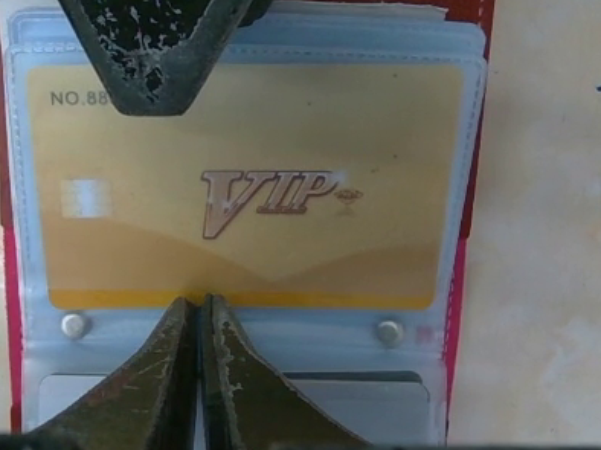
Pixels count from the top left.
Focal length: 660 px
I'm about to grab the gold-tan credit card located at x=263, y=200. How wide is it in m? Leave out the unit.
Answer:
0.051
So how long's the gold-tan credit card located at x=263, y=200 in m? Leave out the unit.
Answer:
0.085
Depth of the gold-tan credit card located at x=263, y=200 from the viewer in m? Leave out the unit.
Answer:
0.136
